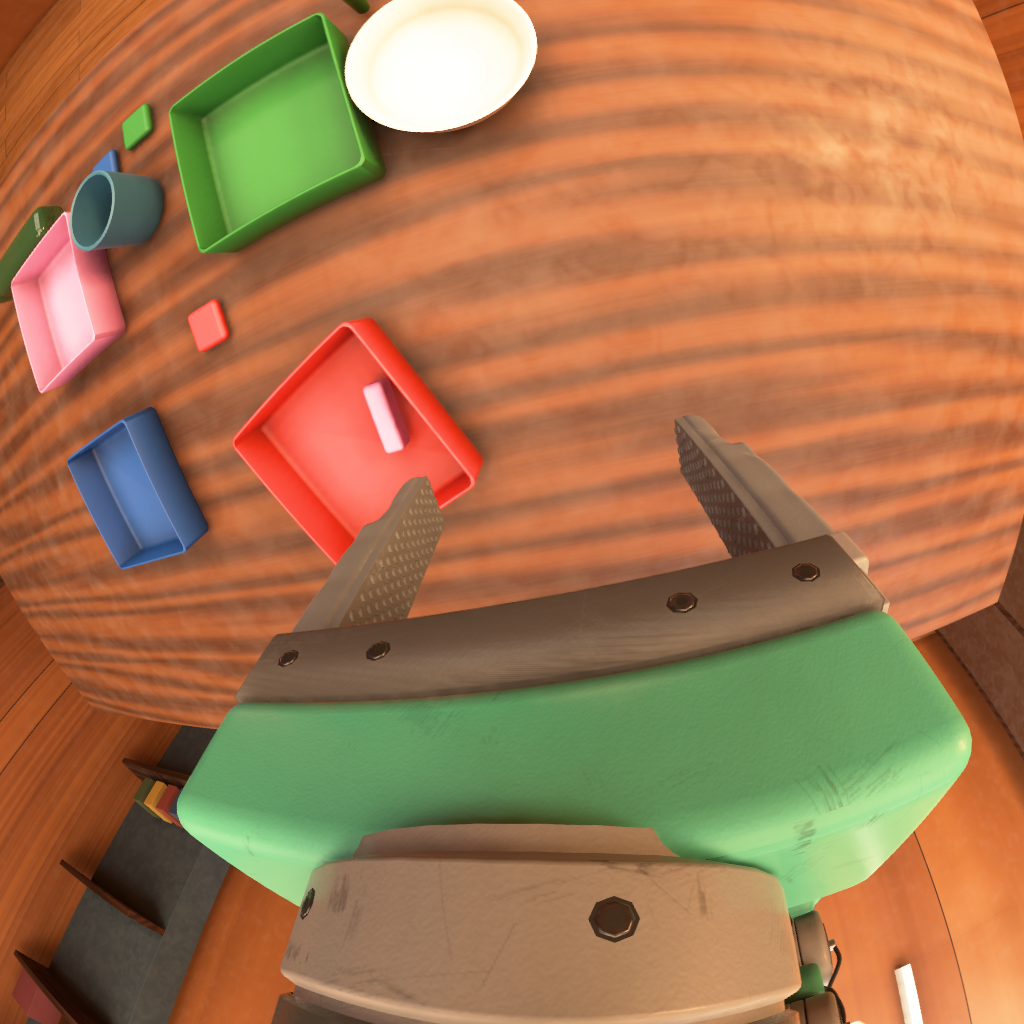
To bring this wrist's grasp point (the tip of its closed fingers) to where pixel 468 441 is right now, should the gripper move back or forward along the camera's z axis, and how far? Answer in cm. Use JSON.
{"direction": "forward", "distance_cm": 19.8}

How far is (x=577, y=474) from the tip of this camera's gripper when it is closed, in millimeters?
216

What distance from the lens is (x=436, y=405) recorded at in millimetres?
363

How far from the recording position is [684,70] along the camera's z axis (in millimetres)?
228

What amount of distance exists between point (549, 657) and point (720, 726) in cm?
2.7

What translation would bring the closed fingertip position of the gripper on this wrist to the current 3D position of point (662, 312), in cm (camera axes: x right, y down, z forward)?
(10.0, -14.0, 14.3)

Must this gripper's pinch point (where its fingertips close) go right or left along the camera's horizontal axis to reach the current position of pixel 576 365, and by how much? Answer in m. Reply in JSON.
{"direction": "right", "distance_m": 0.034}

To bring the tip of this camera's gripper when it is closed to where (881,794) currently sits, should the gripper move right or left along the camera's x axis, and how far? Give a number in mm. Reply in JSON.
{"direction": "right", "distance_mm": 20}

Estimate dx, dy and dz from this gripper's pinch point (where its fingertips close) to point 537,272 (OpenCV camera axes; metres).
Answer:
(0.002, -0.167, 0.138)

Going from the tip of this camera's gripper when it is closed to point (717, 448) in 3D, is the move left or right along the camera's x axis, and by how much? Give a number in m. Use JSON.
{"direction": "right", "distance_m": 0.046}

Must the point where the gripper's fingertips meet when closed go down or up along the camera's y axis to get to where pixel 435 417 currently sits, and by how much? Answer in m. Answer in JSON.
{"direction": "up", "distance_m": 0.057}

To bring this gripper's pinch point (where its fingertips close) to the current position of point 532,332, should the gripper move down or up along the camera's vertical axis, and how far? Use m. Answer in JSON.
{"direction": "up", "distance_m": 0.124}

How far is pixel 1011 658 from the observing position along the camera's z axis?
80.5 cm

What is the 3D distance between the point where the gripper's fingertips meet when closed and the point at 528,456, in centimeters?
21.1

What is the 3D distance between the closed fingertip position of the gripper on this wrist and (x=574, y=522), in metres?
0.24

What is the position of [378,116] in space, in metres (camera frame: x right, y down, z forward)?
(-0.092, -0.272, 0.230)

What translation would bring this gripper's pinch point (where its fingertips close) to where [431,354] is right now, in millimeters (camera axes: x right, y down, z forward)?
(-82, -112, 174)

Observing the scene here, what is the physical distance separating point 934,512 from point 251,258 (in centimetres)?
74.1

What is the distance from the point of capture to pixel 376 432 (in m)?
0.39

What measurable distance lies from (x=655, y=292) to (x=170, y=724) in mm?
2806
